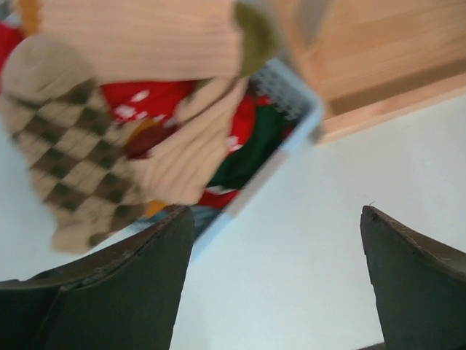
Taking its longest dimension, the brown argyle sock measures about sixteen centimetres.
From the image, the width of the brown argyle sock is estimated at seven centimetres.
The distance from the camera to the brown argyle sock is twenty-six centimetres.
